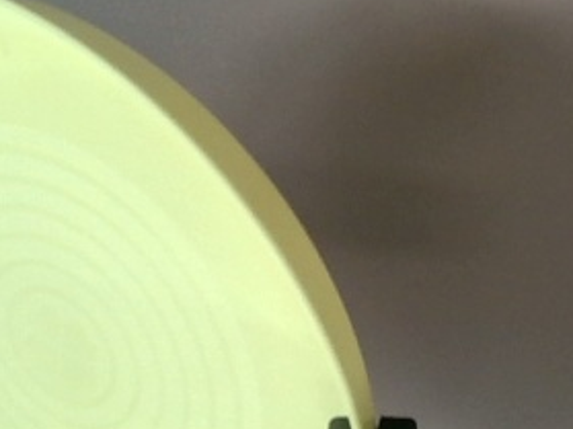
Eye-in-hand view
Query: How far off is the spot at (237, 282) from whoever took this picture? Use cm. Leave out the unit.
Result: 16.7
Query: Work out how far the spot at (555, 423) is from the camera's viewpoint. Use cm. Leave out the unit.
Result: 32.6
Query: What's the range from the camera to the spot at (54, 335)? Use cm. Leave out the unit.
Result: 20.5
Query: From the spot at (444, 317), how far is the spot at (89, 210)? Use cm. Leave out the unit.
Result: 18.9
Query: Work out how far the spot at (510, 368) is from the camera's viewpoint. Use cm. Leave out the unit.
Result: 32.4
